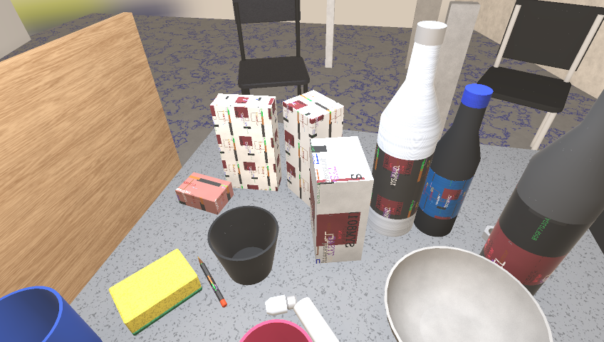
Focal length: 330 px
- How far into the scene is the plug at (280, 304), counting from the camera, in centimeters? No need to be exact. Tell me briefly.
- The plug at (280, 304) has a depth from the camera of 40cm.
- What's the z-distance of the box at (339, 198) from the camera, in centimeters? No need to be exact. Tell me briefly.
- From the lens, the box at (339, 198) is about 39cm away.
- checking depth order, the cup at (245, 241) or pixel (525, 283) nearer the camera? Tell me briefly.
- Checking the cup at (245, 241) against pixel (525, 283), the one with less depth is pixel (525, 283).
